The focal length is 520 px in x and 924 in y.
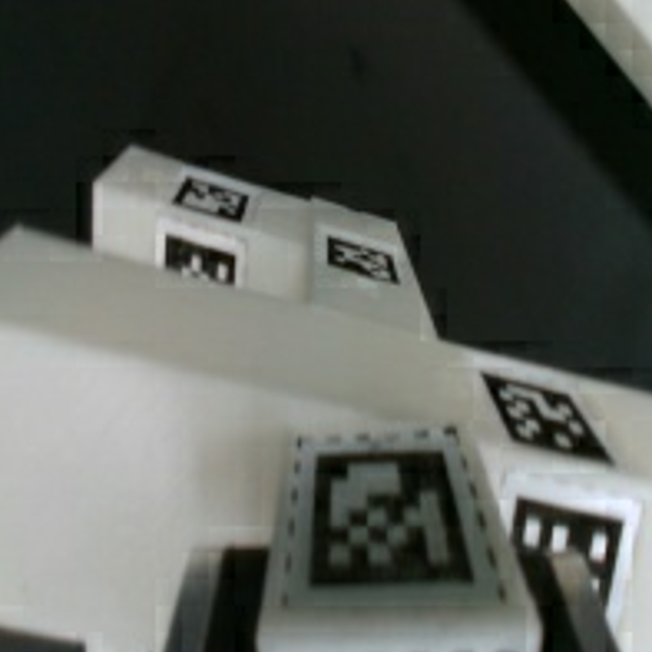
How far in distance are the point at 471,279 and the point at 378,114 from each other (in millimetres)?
47

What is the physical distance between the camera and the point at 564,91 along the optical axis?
0.17 metres

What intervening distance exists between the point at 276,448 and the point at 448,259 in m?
0.11

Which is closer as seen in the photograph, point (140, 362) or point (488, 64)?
point (140, 362)

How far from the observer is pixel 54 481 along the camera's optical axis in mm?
86

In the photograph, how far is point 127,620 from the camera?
0.09 metres

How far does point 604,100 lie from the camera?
0.17 meters

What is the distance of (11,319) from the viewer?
84 mm

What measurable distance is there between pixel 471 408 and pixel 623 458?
2.8 cm

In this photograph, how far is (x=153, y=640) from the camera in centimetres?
9.0

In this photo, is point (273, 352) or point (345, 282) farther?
point (345, 282)

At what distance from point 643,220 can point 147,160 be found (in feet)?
0.56

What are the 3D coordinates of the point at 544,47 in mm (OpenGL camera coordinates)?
(73, 52, -171)

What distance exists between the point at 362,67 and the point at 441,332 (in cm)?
6.0

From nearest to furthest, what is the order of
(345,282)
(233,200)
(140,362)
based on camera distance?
1. (140,362)
2. (345,282)
3. (233,200)

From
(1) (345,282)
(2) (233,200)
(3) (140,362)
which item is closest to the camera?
(3) (140,362)

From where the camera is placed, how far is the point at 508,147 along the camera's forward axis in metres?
0.18

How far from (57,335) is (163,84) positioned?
0.10 meters

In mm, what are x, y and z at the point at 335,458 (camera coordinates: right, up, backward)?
(1, -11, -74)

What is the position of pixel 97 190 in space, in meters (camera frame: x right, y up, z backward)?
(-0.062, 0.021, -0.145)

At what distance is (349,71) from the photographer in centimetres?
17.2

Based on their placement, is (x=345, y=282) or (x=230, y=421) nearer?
(x=230, y=421)

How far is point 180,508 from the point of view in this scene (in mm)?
87
